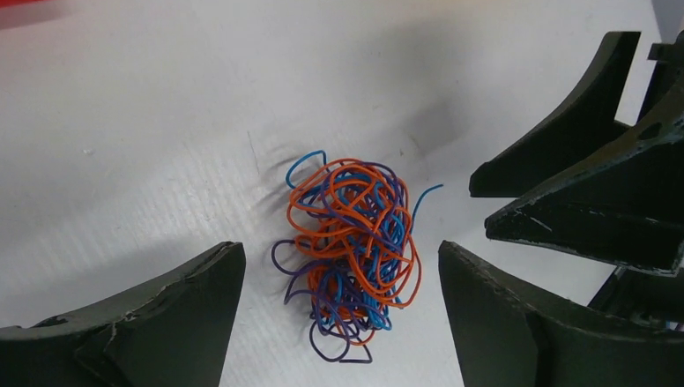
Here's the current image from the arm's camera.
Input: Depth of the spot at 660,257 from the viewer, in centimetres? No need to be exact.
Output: Around 17 centimetres.
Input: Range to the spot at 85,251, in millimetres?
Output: About 177 millimetres from the camera.
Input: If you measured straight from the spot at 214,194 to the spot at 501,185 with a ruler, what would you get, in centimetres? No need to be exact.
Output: Around 18 centimetres, point to point.
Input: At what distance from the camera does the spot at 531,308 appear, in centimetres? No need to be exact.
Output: Maybe 8 centimetres.
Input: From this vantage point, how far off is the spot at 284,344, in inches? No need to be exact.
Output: 9 inches.
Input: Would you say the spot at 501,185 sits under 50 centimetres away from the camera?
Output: Yes
